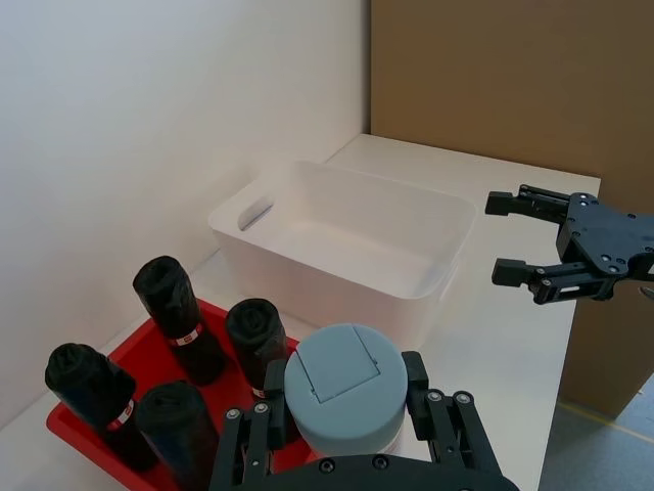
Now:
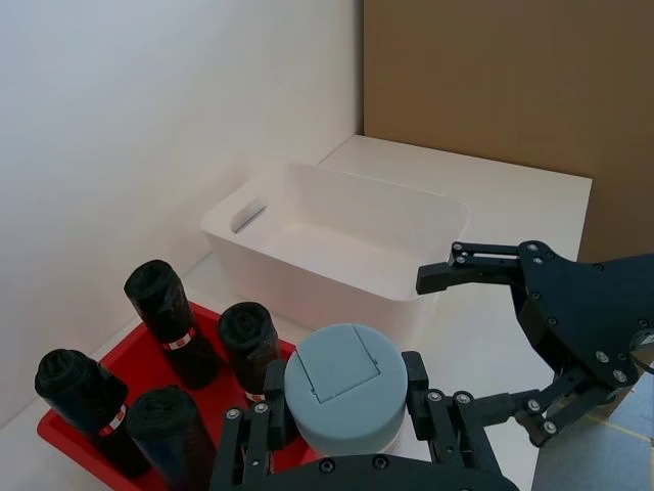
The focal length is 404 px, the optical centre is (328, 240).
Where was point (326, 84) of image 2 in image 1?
[333, 82]
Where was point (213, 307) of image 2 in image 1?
[220, 304]
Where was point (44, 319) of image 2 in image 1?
[53, 314]
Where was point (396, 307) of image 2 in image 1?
[403, 305]
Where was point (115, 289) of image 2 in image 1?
[124, 286]
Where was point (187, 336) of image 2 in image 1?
[194, 332]
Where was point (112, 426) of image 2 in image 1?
[121, 420]
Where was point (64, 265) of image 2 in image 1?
[74, 261]
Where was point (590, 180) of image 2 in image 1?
[598, 180]
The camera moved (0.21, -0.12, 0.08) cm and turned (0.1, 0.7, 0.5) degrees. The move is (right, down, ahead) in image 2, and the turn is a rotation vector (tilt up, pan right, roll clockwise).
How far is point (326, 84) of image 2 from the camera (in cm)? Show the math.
Match in image 1: (333, 82)
Lens distortion: small
Without the rotation = (333, 82) rotated by (-0.1, -0.7, -0.5) degrees = (327, 83)
Shift in x = 327 - 326 = 1 px, too small to triangulate
Depth by eye: about 78.2 cm
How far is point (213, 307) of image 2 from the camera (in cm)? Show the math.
Match in image 1: (220, 304)
Lens distortion: small
Without the rotation = (220, 304) rotated by (-0.1, -0.7, -0.5) degrees = (215, 306)
Shift in x = 215 - 213 = 2 px, too small to triangulate
Depth by eye: about 54.7 cm
